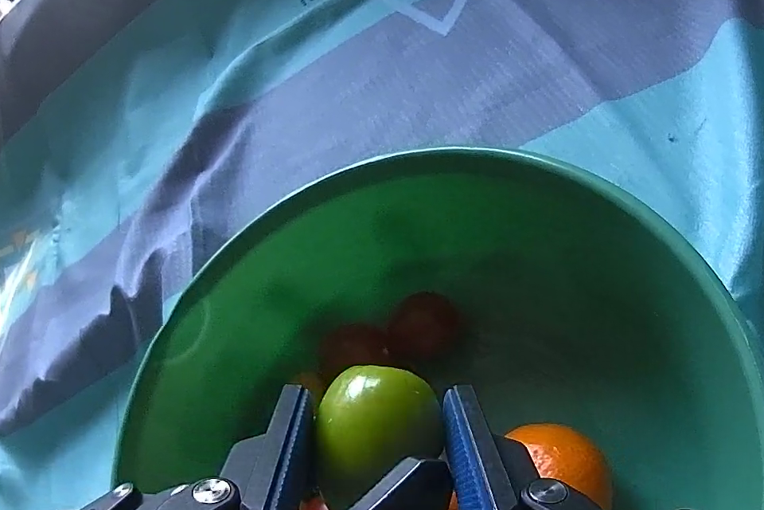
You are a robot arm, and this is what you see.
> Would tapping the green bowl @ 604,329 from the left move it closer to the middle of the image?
No
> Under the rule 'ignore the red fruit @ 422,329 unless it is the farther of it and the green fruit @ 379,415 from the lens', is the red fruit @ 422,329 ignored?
No
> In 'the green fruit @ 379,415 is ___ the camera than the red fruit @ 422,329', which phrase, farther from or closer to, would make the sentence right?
Closer to
